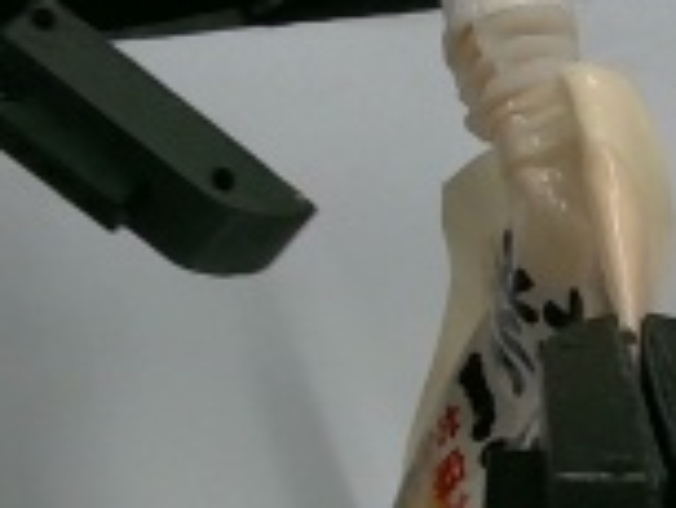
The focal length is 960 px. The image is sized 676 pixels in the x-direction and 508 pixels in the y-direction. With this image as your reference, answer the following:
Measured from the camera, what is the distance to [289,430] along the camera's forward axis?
0.879 ft

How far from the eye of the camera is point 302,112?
37.2 centimetres

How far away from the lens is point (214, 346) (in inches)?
11.46

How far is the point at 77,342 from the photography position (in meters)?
0.295

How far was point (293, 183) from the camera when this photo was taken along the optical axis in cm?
34.2

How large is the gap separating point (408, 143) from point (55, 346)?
0.456ft

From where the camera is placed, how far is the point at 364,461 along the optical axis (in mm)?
259

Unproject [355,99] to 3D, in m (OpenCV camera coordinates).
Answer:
(0.008, -0.058, 0.378)

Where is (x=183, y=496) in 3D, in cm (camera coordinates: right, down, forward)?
(-3.8, 6.2, 25.5)

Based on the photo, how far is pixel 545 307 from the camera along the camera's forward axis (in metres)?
0.140

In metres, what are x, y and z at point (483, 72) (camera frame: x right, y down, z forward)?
(0.021, -0.026, 0.140)

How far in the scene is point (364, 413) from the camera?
27.0 centimetres

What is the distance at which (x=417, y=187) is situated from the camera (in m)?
0.339
